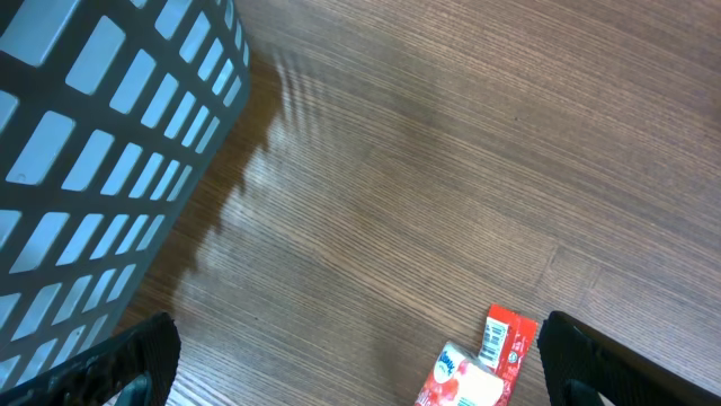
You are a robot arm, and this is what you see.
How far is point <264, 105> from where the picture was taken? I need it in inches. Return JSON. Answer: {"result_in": 11.7}
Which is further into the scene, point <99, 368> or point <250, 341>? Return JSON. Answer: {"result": "point <250, 341>"}
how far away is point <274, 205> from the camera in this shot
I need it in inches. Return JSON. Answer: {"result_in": 11.3}
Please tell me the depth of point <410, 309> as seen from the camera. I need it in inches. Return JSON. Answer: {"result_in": 11.0}
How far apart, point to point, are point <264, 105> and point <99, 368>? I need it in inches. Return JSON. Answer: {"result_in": 10.1}
